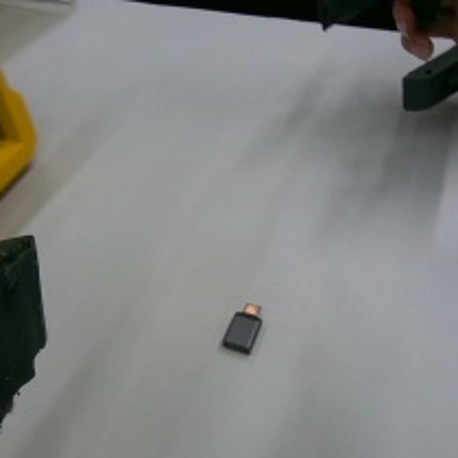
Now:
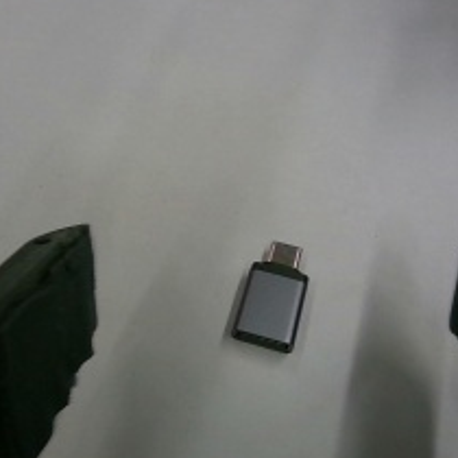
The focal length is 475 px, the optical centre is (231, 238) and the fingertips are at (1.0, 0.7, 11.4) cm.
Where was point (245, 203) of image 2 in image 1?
[236, 285]
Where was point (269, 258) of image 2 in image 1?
[245, 310]
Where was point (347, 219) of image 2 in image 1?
[288, 293]
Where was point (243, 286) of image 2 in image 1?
[230, 323]
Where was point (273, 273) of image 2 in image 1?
[245, 317]
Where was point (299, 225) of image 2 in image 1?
[262, 296]
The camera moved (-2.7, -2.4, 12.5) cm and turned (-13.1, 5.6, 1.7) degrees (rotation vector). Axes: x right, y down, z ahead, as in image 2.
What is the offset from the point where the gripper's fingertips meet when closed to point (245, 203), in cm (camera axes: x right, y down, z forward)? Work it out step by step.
Same point in image 1: (236, 285)
Lens distortion: small
Corrected for the turn = (236, 285) rotated by (13.1, -5.6, -1.7) degrees = (189, 176)
Disparity in x = 189 - 245 = -56 px
Pixels from centre = 189 - 231 = -42 px
Depth = (focal length * move right - pixels from centre * move ahead) / disparity = (475 * (-2.7) - (-42) * 12.5) / (-56) = (-1282.5 - (-525)) / (-56) = -757.5 / (-56) = 13.5 cm
Right of the camera = (x - centre x) * depth / focal length = (245 - 231) * 13.5 / 475 = 0.4 cm
Down from the camera = (y - centre y) * depth / focal length = (203 - 238) * 13.5 / 475 = -1.0 cm
From the fingertips = (right, down, depth) - fingertips = (0.4, -1.0, 13.5) - (1.0, 0.7, 11.4) = (-0.6, -1.7, 2.1) cm
Would the fingertips close on that exact spot? no
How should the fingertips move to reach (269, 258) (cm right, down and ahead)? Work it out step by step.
Same point in image 1: (245, 310)
Lens distortion: small
Corrected for the turn = (245, 310) rotated by (13.1, -5.6, -1.7) degrees = (199, 201)
Disparity in x = 199 - 269 = -70 px
Pixels from centre = 199 - 231 = -32 px
Depth = (focal length * move right - pixels from centre * move ahead) / disparity = (475 * (-2.7) - (-32) * 12.5) / (-70) = (-1282.5 - (-400)) / (-70) = -882.5 / (-70) = 12.6 cm
Right of the camera = (x - centre x) * depth / focal length = (269 - 231) * 12.6 / 475 = 1.0 cm
Down from the camera = (y - centre y) * depth / focal length = (258 - 238) * 12.6 / 475 = 0.5 cm
From the fingertips = (right, down, depth) - fingertips = (1.0, 0.5, 12.6) - (1.0, 0.7, 11.4) = (0.0, -0.2, 1.2) cm
Would the fingertips close on that exact spot? maybe
